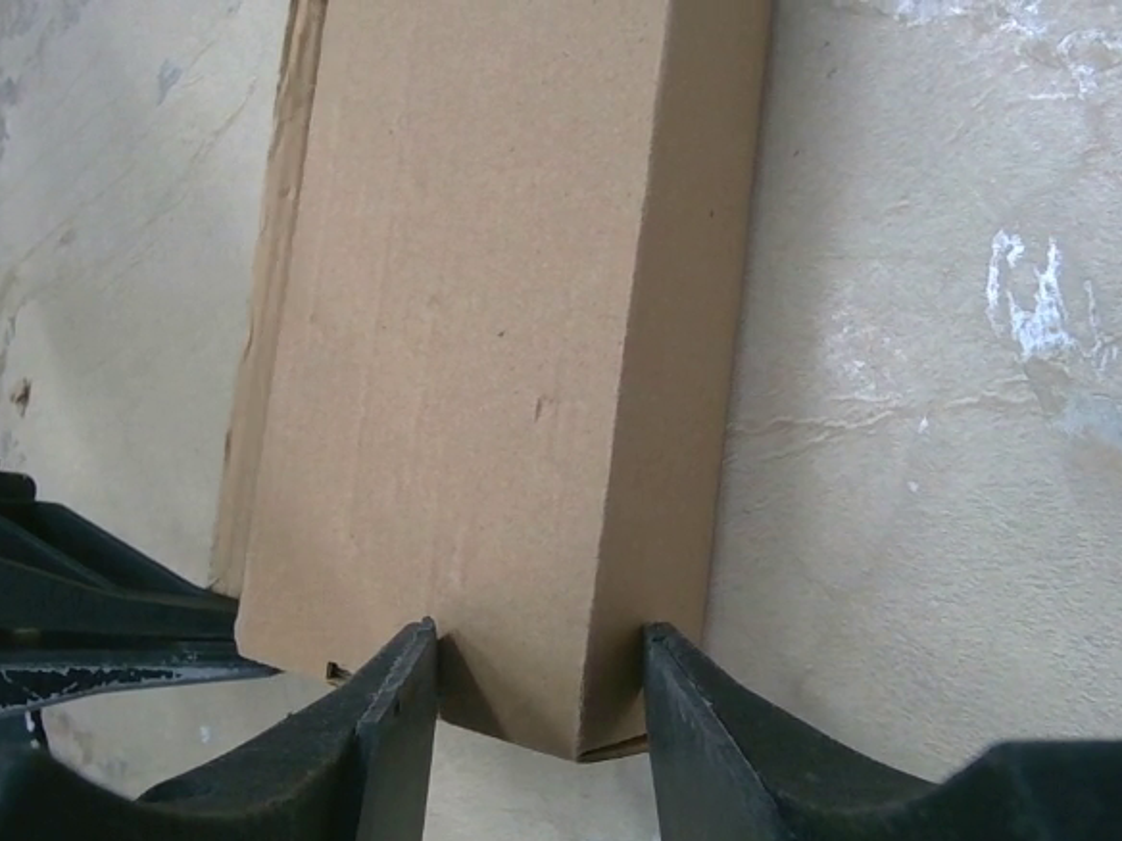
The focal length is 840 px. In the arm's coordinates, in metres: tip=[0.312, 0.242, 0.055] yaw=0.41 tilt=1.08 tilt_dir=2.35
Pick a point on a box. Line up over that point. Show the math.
Box: at (500, 317)
Where the gripper would land: (539, 674)
Error right in the picture ≈ -0.001 m
Error up in the picture ≈ 0.063 m
Picture right, in the arm's axes = (cos(yaw), sin(yaw)) = (cos(0.41), sin(0.41)) = (0.917, 0.399)
Picture up, in the arm's axes = (-sin(yaw), cos(yaw)) = (-0.399, 0.917)
Move = error right · picture right + error up · picture up = -0.001 · (0.917, 0.399) + 0.063 · (-0.399, 0.917) = (-0.026, 0.057) m
Goal = tip + move = (0.312, 0.242) + (-0.026, 0.057) = (0.286, 0.299) m
Distance to move = √((-0.026)² + 0.057²) = 0.063 m
Lined up before moving (within 0.02 m)? 0.063 ≥ 0.02, so no
